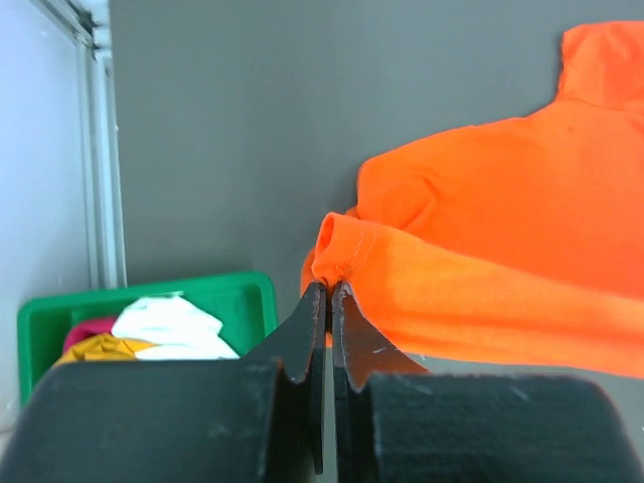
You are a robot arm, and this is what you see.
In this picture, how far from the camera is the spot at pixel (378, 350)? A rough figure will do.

The distance between the lens and the spot at pixel (378, 350) is 8 centimetres.

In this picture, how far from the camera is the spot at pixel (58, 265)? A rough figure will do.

The distance between the lens and the spot at pixel (58, 265) is 44 centimetres.

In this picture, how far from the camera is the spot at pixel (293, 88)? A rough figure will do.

The distance between the lens and the spot at pixel (293, 88) is 46 centimetres.

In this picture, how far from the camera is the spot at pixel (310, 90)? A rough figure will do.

The distance between the lens and the spot at pixel (310, 90) is 46 centimetres.

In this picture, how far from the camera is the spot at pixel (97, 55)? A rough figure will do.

The distance between the lens and the spot at pixel (97, 55) is 49 centimetres.

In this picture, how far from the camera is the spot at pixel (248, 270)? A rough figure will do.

The distance between the lens and the spot at pixel (248, 270) is 44 centimetres.

